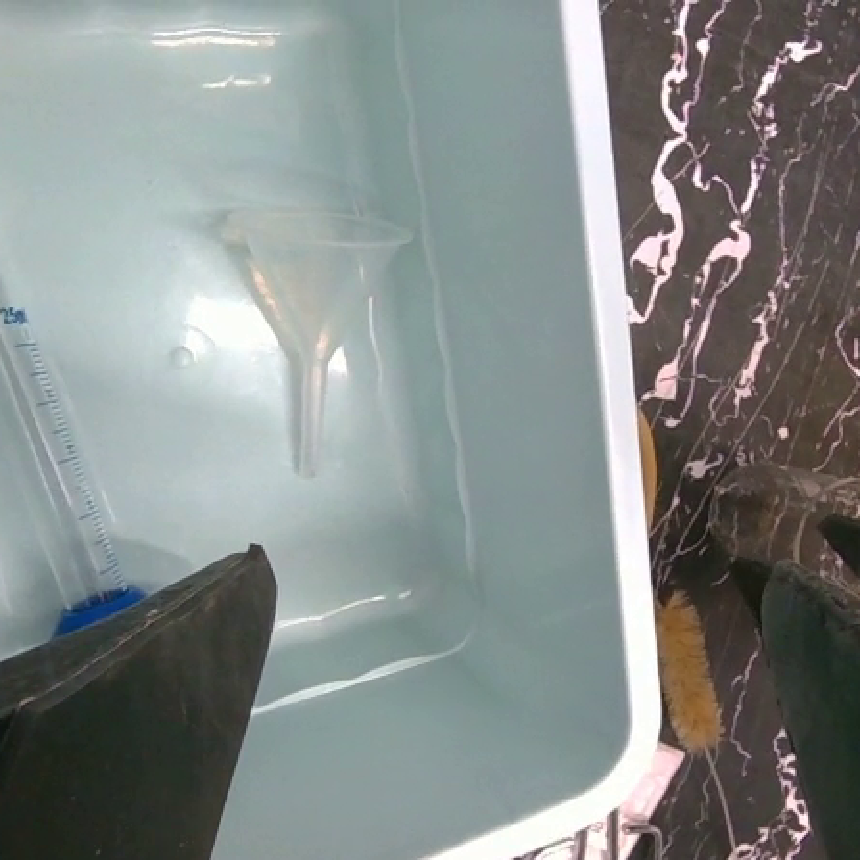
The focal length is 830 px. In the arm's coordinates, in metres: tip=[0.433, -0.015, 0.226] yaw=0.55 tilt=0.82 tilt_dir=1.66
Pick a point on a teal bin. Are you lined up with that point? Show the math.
Teal bin: at (283, 206)
Spot straight below the gripper: (297, 440)
Offset right in the picture ≈ -0.003 m
Offset up in the picture ≈ 0.090 m
Picture right, in the arm's axes = (cos(yaw), sin(yaw)) = (cos(0.55), sin(0.55)) = (0.853, 0.523)
Picture up, in the arm's axes = (-sin(yaw), cos(yaw)) = (-0.523, 0.853)
Move = offset right * picture right + offset up * picture up = -0.003 * (0.853, 0.523) + 0.090 * (-0.523, 0.853) = (-0.050, 0.075) m
Goal = tip + move = (0.433, -0.015) + (-0.050, 0.075) = (0.383, 0.060) m
Distance to move = sqrt((-0.050)^2 + 0.075^2) = 0.090 m
Lined up (within 0.02 m)? 0.090 >= 0.02, so no
